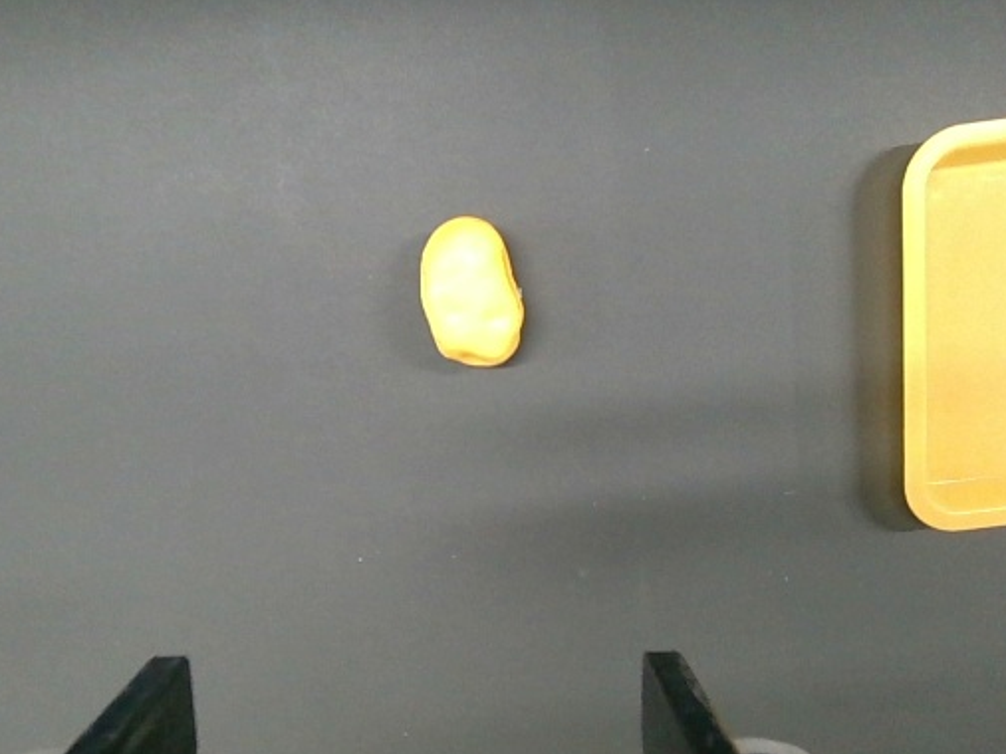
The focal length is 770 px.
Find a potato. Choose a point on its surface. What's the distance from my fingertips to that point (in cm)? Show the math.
Where the fingertips would meet: at (420, 704), depth ≈ 16.4 cm
Potato: at (473, 290), depth ≈ 46.3 cm
Ahead = object depth - fingertip depth = 46.3 - 16.4 = 29.9 cm
Right of the fingertips ≈ 1.3 cm
Down from the fingertips ≈ -13.6 cm
Distance = sqrt(ahead^2 + right^2 + down^2) = sqrt(29.9^2 + 1.3^2 + (-13.6)^2) = 32.9 cm
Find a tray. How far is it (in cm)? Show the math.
Pixel: (917, 326)
Opposite edges: (999, 120), (999, 524)
Apparent size = 524 - 120 = 404 px
Real size ≈ 26.2 cm
Depth = focal length * real size / apparent size = 770 * 26.2 / 404 = 49.9 cm
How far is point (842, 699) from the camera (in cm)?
57.0
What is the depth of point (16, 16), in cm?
47.7
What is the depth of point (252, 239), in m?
0.50
